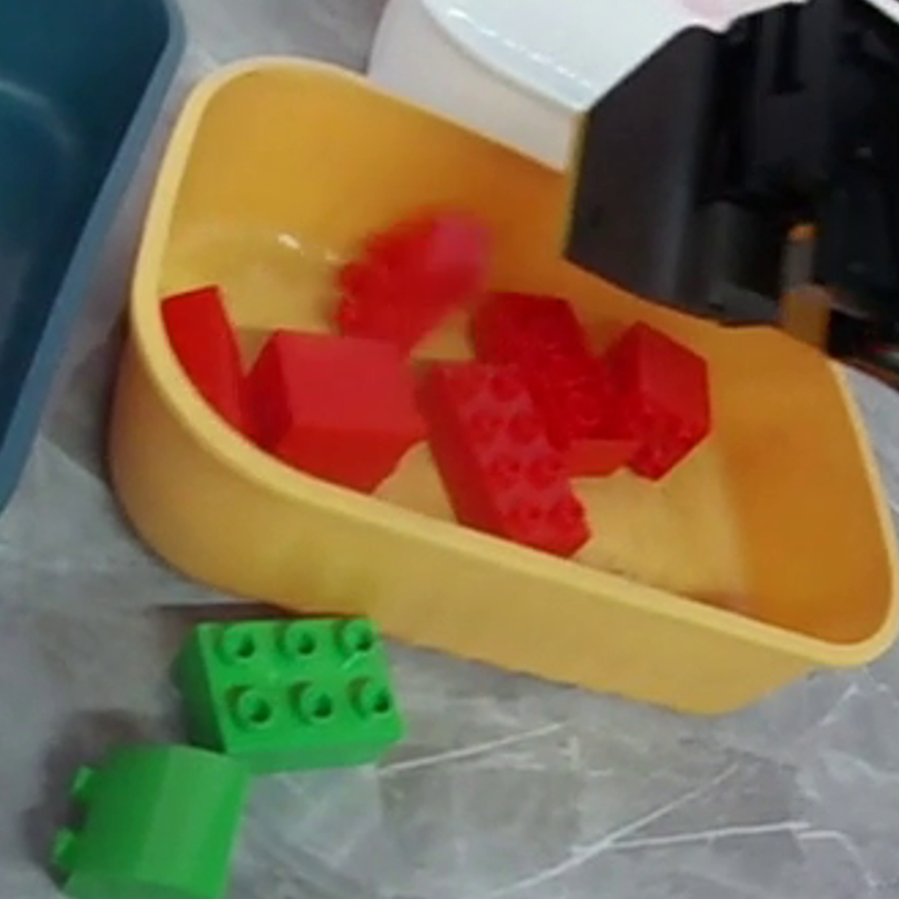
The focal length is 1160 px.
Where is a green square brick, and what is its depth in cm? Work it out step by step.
Location: (291, 695)
Opposite edges: (185, 701), (393, 690)
Size in pixels = √((393 − 185)² + (701 − 690)²) = 208 px
Physical size ≈ 5.0 cm
Depth = focal length × physical size ÷ size in pixels = 1160 × 5.0 ÷ 208 = 27.9 cm
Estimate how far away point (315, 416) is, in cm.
28.6
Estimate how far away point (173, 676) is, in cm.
26.5
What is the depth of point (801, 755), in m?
0.385
